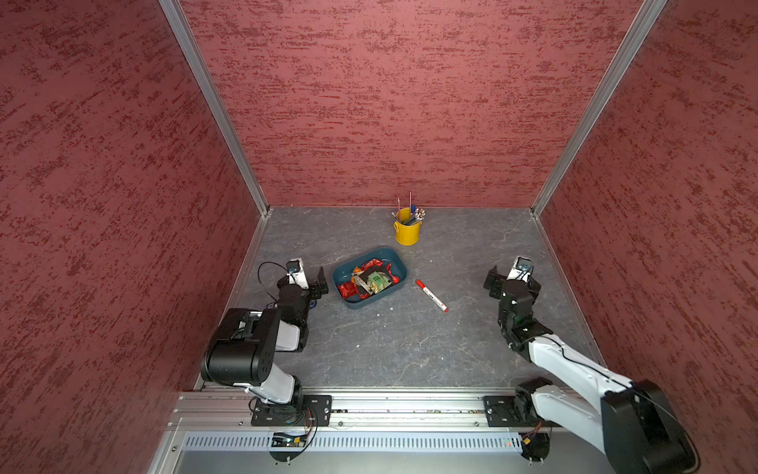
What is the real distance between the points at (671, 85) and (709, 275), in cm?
45.0
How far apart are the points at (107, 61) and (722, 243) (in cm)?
128.9
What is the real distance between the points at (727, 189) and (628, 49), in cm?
46.3
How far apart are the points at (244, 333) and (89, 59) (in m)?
0.590
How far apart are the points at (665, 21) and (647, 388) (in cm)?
84.9
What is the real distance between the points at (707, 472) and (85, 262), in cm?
131.7
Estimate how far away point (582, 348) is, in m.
0.870
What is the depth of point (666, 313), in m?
0.691
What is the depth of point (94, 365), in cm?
54.9
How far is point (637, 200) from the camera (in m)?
0.775
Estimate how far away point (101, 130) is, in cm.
55.8
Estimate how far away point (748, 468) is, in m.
0.538
